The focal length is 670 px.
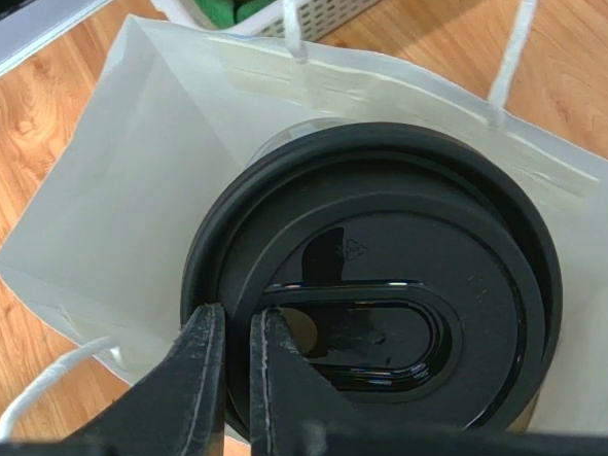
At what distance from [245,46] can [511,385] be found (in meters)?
0.162

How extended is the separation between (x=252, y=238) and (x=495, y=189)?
5.5 cm

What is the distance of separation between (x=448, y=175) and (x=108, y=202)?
162 millimetres

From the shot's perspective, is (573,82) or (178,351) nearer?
(178,351)

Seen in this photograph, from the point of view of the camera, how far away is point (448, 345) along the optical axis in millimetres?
150

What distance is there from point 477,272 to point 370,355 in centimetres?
3.0

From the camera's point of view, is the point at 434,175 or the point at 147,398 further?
the point at 434,175

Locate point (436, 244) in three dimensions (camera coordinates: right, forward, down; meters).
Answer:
(0.028, 0.145, 0.004)

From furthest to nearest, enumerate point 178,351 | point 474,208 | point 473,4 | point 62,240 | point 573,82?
point 473,4
point 573,82
point 62,240
point 474,208
point 178,351

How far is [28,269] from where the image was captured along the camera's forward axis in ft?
0.810

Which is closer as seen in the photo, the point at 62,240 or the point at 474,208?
the point at 474,208

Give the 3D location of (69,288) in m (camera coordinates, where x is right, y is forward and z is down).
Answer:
(-0.095, 0.259, 0.025)

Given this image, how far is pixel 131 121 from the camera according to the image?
267 mm

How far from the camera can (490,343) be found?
5.91 inches

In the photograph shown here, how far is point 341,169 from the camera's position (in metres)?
0.148

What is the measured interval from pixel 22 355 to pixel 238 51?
0.370 meters

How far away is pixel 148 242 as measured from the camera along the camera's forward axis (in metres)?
0.286

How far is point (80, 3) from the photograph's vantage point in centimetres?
60.9

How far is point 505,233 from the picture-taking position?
0.475 ft

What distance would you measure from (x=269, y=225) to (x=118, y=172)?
14.4 cm

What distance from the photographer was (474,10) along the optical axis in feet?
1.762

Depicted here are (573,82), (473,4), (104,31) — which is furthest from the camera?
(104,31)

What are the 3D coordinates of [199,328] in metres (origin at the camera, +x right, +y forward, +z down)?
(-0.020, 0.124, 0.019)
